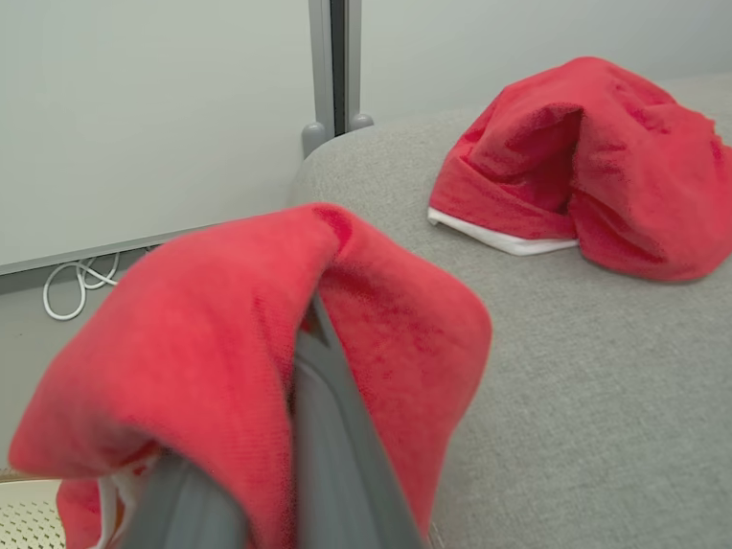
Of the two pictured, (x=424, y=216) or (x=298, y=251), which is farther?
(x=424, y=216)

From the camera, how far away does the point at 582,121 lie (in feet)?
0.852

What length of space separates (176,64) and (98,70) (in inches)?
4.29

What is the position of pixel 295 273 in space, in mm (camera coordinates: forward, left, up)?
(80, 12, 0)

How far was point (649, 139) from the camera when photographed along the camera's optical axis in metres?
0.262

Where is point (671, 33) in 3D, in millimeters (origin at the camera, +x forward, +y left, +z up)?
(826, -499, 398)

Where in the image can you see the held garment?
[204, 359]

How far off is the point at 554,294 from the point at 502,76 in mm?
614

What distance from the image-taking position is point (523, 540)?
0.207 metres

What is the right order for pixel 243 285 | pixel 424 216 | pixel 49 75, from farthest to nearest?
pixel 49 75
pixel 424 216
pixel 243 285

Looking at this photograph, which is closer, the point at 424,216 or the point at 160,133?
the point at 424,216

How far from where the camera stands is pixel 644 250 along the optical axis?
0.281 metres

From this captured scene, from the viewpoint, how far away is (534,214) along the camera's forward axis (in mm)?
300

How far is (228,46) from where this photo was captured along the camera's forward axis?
618 millimetres

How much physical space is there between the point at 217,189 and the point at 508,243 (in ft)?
1.884

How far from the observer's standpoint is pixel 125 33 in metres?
0.561

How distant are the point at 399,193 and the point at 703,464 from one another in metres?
0.243

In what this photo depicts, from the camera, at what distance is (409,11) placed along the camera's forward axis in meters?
0.672
